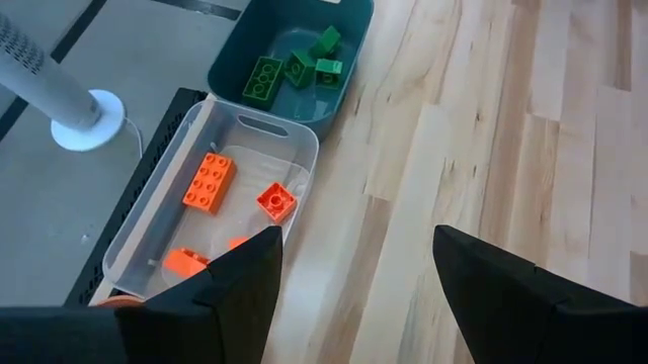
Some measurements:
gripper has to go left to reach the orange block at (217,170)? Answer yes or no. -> yes
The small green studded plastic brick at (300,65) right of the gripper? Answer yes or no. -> no
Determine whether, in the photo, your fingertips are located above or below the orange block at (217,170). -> below
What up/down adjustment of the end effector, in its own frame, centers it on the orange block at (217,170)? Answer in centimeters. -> 5.5 cm down
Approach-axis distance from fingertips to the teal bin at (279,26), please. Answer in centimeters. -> 41.2 cm
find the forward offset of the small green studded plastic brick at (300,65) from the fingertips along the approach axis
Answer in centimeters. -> 34.4 cm
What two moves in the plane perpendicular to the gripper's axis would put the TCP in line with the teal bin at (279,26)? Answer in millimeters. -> 78 mm to the left, 109 mm up
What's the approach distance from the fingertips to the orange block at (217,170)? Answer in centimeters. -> 25.6 cm
